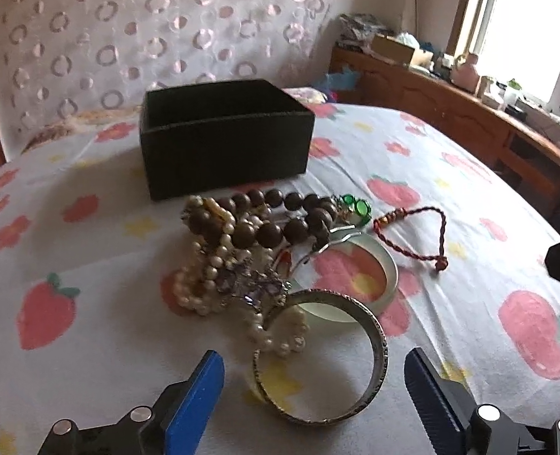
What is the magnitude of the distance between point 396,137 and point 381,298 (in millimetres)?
278

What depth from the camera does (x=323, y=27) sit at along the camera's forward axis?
182.9cm

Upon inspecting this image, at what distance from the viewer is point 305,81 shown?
2.074 m

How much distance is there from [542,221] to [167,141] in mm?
397

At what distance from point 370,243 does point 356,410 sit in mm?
114

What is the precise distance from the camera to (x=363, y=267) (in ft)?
0.574

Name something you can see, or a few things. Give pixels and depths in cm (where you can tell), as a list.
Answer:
- open black box (226,133): 19.8 cm
- red cord bracelet (413,233)
- silver bangle (323,356)
- pale jade bangle (354,276)

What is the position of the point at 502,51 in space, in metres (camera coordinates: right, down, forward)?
(1.305, -1.198, 1.240)

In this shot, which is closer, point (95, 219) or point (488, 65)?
point (95, 219)

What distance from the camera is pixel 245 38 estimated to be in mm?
1736

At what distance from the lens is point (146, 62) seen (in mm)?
1594

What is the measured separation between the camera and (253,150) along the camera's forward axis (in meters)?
0.215

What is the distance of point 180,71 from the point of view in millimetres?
1733

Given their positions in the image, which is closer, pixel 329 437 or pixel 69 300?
pixel 329 437

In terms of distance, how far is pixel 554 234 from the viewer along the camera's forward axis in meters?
0.243

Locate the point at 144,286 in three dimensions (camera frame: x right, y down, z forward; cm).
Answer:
(-7.6, 3.0, 15.3)

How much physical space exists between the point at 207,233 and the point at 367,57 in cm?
199.9

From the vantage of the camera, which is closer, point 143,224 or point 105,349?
point 105,349
